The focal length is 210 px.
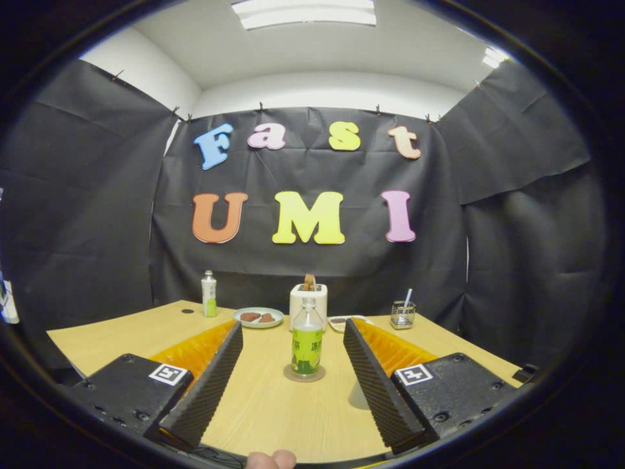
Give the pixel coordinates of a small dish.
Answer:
(346,321)

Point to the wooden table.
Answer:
(273,411)

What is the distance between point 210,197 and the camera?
1.016 meters

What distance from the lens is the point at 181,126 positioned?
3.574 ft

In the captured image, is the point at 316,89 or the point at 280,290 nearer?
the point at 280,290

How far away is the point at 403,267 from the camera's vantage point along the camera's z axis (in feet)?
3.160

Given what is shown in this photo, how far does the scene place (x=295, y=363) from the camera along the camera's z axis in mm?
358

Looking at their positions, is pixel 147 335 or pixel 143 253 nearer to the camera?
pixel 147 335

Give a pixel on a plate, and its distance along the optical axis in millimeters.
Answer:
(259,318), 756 millimeters

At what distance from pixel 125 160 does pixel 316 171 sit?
1078mm

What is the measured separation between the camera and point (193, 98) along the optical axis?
120.9 cm

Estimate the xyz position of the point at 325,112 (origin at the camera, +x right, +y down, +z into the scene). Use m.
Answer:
(0.110, -0.909, 1.141)

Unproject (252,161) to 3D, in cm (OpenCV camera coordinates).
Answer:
(-32.6, -47.1, 106.8)

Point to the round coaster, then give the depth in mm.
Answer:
(306, 379), 342 mm

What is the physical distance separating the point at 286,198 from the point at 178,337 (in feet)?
2.766

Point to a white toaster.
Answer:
(297,299)

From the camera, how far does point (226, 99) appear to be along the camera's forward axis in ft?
4.063

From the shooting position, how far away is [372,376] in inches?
3.15

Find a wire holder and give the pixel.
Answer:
(403, 314)

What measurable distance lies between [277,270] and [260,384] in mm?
666

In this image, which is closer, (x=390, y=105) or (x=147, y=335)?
(x=147, y=335)

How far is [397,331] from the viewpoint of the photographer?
62.6 centimetres

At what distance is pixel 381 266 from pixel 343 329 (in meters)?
0.434
